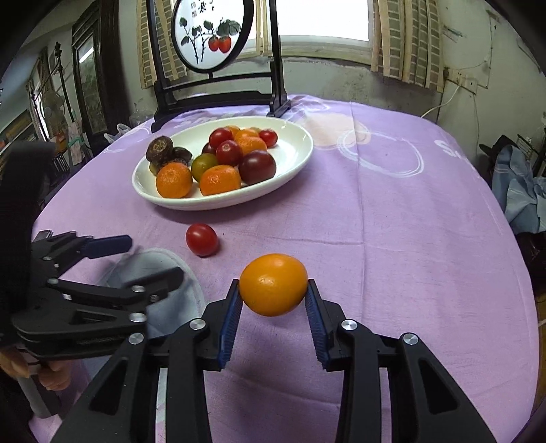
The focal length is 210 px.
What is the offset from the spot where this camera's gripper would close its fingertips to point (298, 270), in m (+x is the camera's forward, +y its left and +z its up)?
(-0.021, -0.012, 0.017)

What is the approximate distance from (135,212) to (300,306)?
23.2 cm

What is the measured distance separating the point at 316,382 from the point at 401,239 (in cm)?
15.1

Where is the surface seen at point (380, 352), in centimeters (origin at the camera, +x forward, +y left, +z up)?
(6.3, -4.0, -4.6)

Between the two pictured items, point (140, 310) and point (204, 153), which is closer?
point (140, 310)

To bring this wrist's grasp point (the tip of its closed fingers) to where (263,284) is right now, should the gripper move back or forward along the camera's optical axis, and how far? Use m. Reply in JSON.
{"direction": "back", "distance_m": 0.028}

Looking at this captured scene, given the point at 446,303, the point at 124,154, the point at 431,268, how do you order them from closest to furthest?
the point at 446,303
the point at 431,268
the point at 124,154

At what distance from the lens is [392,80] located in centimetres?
68.1

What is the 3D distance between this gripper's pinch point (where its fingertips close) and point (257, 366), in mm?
56

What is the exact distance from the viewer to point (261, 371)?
11.8 cm

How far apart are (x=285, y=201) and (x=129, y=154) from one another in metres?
0.389

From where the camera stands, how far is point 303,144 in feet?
0.886

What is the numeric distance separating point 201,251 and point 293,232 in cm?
8.5

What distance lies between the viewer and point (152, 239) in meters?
0.201

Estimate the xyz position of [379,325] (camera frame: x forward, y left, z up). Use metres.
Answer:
(0.130, -0.077, -0.069)

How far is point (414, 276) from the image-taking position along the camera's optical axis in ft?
0.497

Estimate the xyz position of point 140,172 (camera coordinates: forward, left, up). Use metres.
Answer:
(0.248, 0.191, 0.086)

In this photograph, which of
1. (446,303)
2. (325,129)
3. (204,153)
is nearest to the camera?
(446,303)

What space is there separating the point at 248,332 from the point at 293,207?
133 millimetres

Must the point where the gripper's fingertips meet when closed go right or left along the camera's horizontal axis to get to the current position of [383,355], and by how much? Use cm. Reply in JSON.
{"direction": "right", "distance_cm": 4.0}

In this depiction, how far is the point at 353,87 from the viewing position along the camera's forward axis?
0.790 meters

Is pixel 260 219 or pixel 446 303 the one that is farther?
pixel 260 219

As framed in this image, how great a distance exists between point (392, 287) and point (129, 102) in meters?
1.880

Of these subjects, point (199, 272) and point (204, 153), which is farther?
point (204, 153)

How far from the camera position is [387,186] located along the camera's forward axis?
0.754ft

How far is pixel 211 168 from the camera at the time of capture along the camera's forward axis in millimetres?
206

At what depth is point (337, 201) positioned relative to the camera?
8.70 inches
